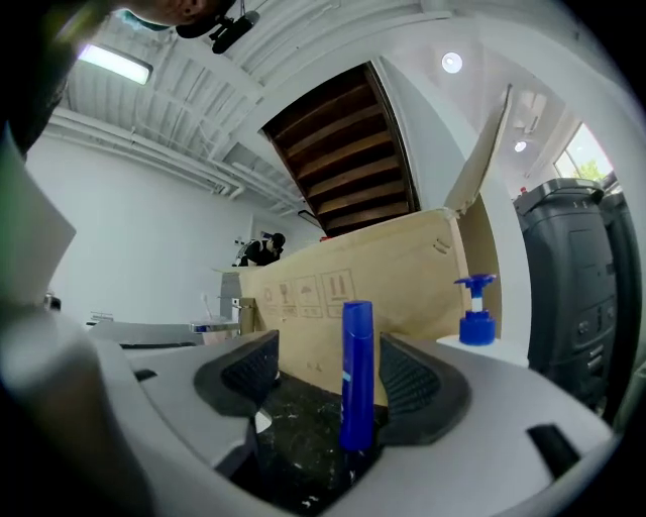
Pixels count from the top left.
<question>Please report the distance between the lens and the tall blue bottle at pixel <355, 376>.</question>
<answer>roughly 5.1 inches</answer>
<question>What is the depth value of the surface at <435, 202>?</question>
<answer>roughly 36.4 inches</answer>
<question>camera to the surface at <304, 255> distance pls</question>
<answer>roughly 10.0 inches</answer>
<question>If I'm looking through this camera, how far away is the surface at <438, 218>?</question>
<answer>roughly 5.7 inches</answer>
